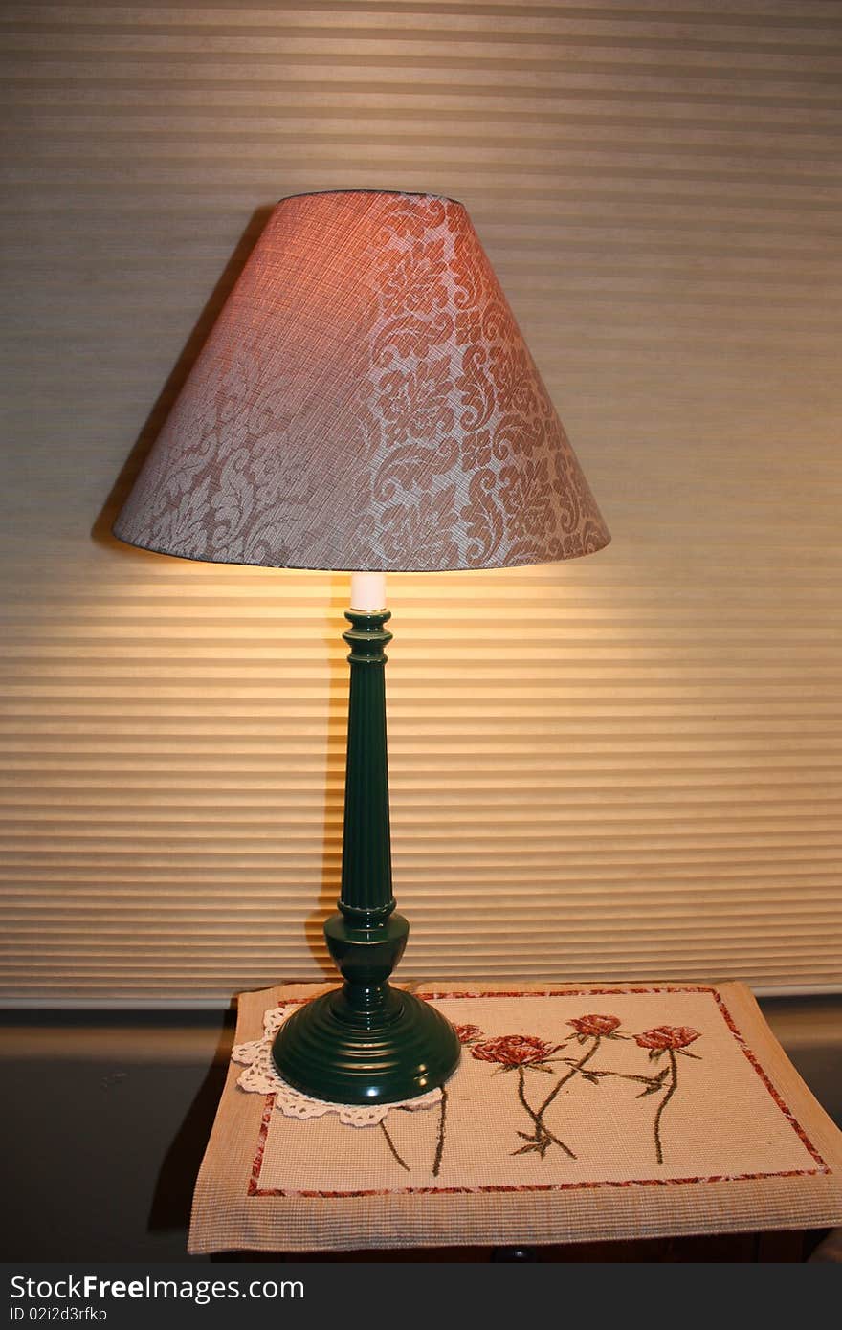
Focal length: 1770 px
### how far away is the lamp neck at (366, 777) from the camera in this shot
45.5in.

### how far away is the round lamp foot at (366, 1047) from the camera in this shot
46.1in.

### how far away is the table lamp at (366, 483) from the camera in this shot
39.2in.

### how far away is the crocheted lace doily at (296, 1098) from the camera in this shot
45.8in.

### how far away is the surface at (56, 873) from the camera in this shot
52.9in.

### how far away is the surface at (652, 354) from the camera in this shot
50.2in.

